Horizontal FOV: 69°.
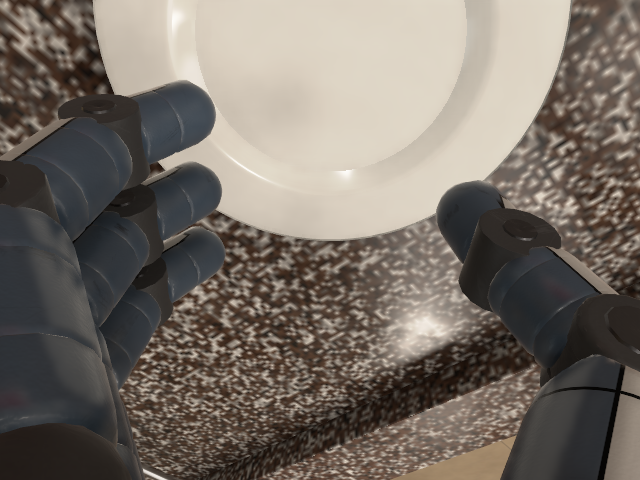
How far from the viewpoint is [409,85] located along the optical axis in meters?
0.284

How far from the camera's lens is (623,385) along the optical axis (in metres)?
0.075

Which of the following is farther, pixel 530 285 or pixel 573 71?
pixel 573 71

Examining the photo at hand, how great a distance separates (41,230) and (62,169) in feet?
0.062

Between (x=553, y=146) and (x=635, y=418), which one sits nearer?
(x=635, y=418)

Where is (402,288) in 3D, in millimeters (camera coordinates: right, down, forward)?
(71, 42, 398)

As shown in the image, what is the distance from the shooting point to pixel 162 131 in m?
0.105

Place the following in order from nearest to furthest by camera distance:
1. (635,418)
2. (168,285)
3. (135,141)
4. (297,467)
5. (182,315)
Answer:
1. (635,418)
2. (135,141)
3. (168,285)
4. (182,315)
5. (297,467)

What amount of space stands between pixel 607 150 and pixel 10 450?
36.2 centimetres

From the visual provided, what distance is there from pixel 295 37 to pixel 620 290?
0.339 meters

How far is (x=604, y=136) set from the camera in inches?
12.14

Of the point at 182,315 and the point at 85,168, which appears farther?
the point at 182,315

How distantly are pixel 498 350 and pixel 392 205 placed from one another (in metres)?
0.206

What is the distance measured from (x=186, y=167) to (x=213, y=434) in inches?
19.83

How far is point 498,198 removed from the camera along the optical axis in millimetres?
124

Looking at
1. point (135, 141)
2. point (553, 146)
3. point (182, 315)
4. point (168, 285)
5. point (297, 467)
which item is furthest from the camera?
point (297, 467)

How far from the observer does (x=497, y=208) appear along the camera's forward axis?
0.389 feet

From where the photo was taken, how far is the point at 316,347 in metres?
0.450

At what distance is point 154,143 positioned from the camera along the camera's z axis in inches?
4.09

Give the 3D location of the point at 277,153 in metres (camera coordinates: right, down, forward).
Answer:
(-0.029, -0.059, 0.315)

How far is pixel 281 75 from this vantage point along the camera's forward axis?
0.925ft

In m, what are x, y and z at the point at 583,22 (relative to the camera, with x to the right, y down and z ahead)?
(0.151, -0.124, 0.265)

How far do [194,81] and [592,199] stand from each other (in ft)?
0.949
